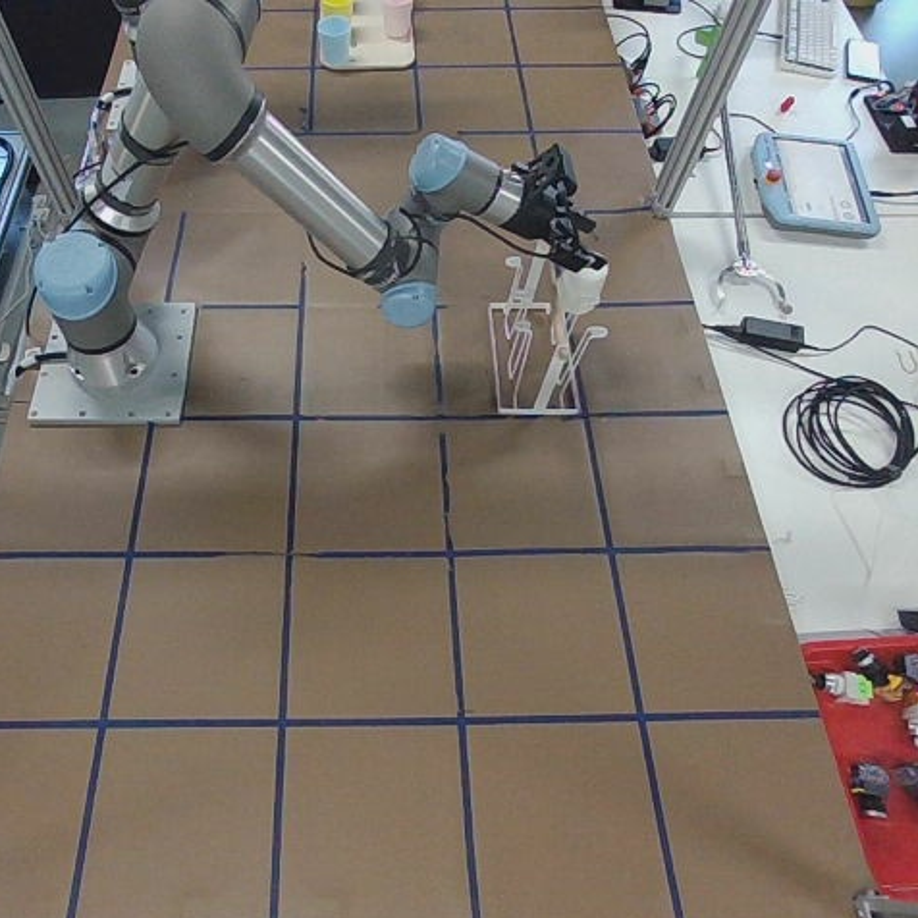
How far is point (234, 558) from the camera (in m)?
1.058
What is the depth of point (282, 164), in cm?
82.1
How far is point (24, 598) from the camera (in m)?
1.029
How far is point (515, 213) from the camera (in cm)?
100.6
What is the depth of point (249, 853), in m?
0.871
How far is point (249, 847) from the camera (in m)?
0.873
